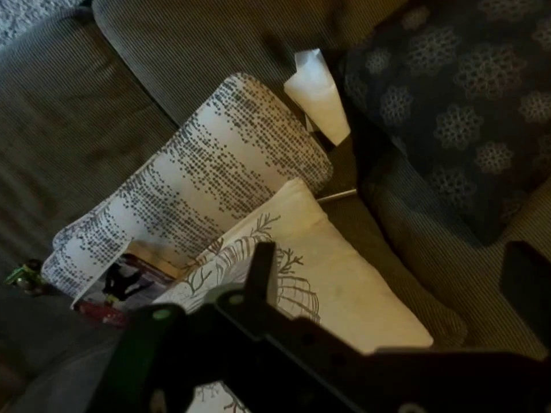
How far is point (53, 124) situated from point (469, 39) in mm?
794

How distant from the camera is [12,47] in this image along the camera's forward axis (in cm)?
86.3

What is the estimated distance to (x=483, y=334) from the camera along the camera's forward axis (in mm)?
622

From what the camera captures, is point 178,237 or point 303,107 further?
point 303,107

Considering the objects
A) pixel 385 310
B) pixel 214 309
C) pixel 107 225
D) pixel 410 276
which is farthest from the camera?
pixel 107 225

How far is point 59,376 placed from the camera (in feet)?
3.259

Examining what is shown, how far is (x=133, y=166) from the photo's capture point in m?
0.932

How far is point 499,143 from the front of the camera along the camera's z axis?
62.9cm

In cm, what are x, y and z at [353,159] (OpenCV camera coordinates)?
(17.6, -10.5, 93.3)

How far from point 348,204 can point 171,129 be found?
0.411m

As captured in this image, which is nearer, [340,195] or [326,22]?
[326,22]

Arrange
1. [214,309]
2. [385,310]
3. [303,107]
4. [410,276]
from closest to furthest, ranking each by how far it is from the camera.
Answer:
1. [214,309]
2. [385,310]
3. [410,276]
4. [303,107]

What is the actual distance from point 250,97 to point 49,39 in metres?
0.413

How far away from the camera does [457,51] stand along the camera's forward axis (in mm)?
687

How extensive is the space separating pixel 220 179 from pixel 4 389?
30.79 inches

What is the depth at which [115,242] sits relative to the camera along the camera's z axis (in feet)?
2.616

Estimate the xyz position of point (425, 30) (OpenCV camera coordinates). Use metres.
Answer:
(0.271, -0.320, 0.745)

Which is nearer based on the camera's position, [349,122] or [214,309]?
[214,309]

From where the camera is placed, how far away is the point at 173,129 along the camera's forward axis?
0.917 meters

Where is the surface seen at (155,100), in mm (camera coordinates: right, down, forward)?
(-243, -217, 888)

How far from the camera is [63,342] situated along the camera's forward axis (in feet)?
3.404

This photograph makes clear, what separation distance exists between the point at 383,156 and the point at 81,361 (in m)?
0.826

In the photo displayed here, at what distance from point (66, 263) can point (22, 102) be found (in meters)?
0.324
